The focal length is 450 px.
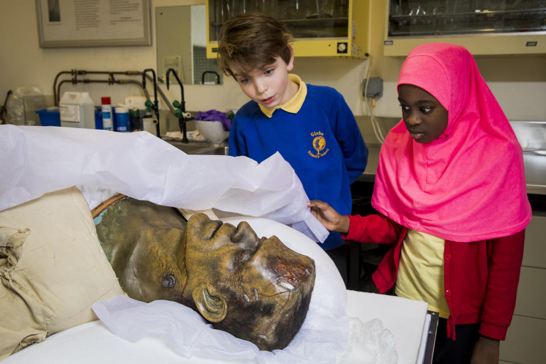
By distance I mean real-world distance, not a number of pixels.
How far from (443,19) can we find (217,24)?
4.00 feet

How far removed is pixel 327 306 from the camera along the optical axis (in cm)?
93

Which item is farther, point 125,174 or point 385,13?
point 385,13

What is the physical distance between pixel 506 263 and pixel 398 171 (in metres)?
0.37

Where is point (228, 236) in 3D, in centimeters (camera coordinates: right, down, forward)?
(-8, 10, 84)

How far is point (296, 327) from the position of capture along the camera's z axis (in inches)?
32.1

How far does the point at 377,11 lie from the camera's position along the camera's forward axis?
8.29ft

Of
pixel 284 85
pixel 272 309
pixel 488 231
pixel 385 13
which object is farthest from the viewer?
pixel 385 13

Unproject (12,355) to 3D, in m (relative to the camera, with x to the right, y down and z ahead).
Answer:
(-0.42, 0.28, 0.73)

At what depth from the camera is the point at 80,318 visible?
822 mm

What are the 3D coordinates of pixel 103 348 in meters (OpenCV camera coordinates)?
(-0.29, 0.28, 0.77)

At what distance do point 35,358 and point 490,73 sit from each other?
7.99 feet

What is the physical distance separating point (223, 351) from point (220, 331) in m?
0.05

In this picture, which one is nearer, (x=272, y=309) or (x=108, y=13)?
(x=272, y=309)

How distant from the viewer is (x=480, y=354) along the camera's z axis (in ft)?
3.76

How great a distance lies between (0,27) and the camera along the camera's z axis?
11.1 ft

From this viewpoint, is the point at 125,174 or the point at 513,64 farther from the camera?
the point at 513,64

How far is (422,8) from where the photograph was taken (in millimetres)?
2248

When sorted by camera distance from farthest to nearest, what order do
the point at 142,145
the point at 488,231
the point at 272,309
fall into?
1. the point at 488,231
2. the point at 142,145
3. the point at 272,309

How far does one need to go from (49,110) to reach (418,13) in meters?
2.43

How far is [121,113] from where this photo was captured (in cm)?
296

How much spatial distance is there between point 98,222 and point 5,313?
264 millimetres

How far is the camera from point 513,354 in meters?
1.96
